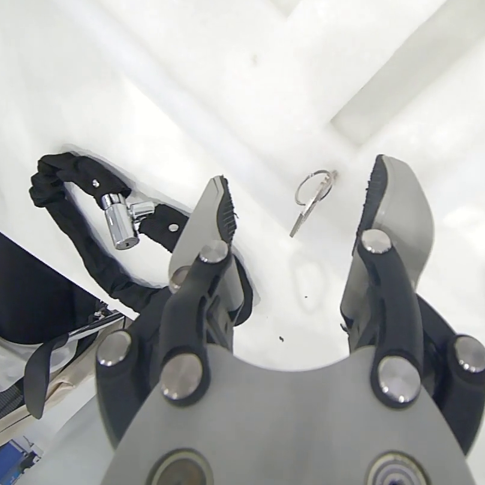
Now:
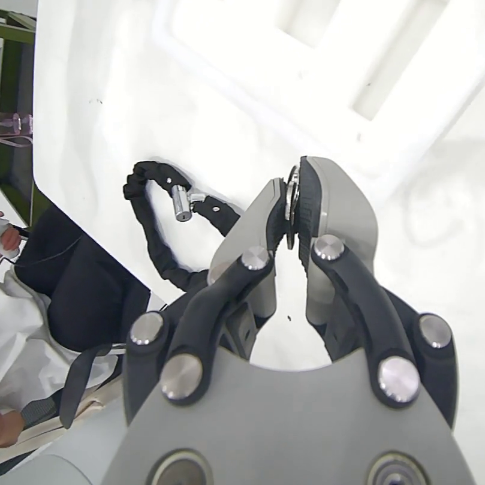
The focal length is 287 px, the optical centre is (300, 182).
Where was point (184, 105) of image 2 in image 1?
[99, 71]
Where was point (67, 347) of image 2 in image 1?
[16, 342]
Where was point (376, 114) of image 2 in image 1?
[440, 128]
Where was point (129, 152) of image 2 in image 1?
[29, 136]
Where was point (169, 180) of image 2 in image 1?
[96, 184]
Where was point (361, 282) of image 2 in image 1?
on the gripper
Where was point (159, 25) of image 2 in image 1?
out of view
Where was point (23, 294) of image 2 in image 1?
out of view
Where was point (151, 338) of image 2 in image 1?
on the gripper
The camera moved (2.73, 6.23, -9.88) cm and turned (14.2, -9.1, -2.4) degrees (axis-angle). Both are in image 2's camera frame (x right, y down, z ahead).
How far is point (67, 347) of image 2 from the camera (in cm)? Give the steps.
In image 1: (16, 342)
Lens distortion: too large to triangulate
Depth ≈ 67.7 cm
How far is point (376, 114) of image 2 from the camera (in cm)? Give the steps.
In image 1: (440, 128)
Lens distortion: small
With the camera's turn undone = (440, 128) rotated by (-14.2, 9.1, 2.4) degrees = (500, 206)
Disparity in x = 500 - 376 = 124 px
Pixels from centre = 500 - 300 = 200 px
Depth = (focal length · move right - pixels from centre · move ahead) / disparity = (287 · 2.73 - 200 · (-9.88)) / 124 = (783.51 - (-1976)) / 124 = 2759.51 / 124 = 22.3 cm
